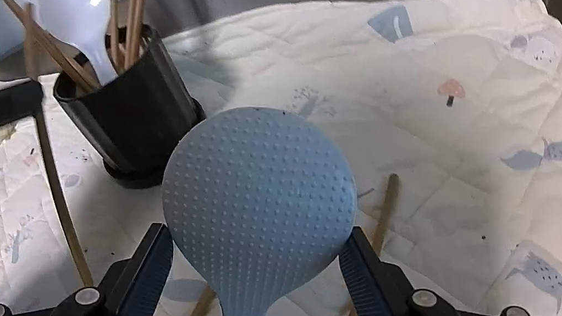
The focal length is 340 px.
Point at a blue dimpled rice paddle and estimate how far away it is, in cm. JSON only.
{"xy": [258, 189], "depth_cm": 10.7}
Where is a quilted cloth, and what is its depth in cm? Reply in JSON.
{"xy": [472, 145], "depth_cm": 22.4}
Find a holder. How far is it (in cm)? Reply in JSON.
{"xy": [131, 123], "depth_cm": 24.8}
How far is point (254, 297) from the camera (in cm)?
10.5
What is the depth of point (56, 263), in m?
0.260
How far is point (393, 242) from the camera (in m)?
0.199
